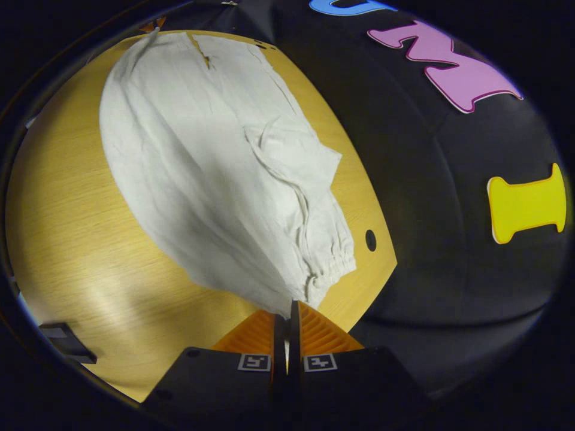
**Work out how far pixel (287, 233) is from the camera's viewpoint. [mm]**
233

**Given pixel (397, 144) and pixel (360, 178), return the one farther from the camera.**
pixel (360, 178)

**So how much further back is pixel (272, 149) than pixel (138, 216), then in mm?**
122

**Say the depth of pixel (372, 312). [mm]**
483

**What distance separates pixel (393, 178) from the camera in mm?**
410

